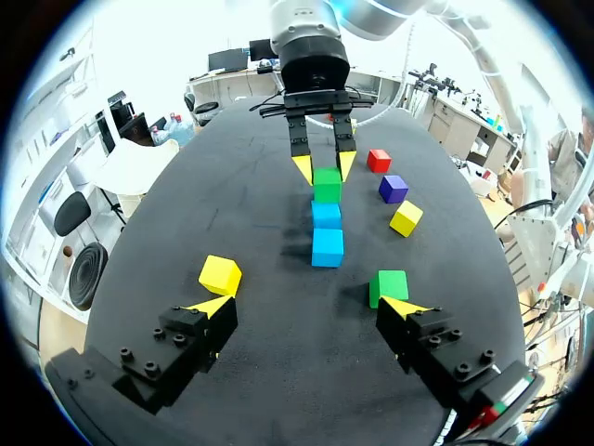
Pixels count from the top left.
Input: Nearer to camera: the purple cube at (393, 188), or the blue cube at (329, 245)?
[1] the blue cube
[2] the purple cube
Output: 1
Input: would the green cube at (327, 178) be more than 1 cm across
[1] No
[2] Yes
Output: 2
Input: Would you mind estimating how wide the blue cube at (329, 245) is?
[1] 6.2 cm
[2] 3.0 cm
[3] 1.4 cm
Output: 2
